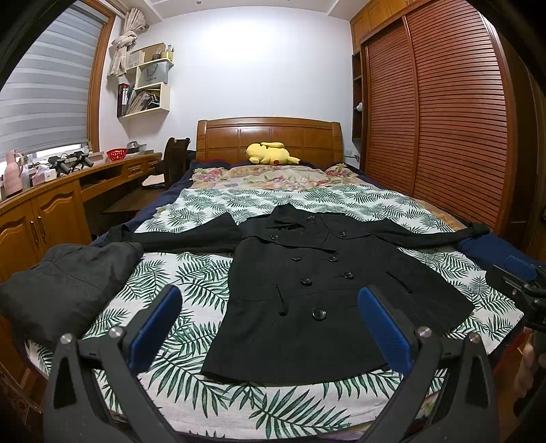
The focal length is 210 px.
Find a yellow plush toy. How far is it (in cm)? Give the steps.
Location: (270, 153)
Endpoints: (245, 153), (290, 153)
Apparent size = 290 − 245 = 45 px
Real size ≈ 40.4 cm
Distance from the camera = focal length × real size ÷ apparent size = 210 × 40.4 ÷ 45 = 188.5 cm
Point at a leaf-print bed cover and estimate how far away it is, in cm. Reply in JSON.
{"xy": [191, 283], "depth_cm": 41.2}
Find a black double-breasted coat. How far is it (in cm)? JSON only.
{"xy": [307, 290], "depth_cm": 39.1}
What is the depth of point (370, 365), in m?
0.211
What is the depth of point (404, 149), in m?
1.161
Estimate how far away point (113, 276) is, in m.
0.357
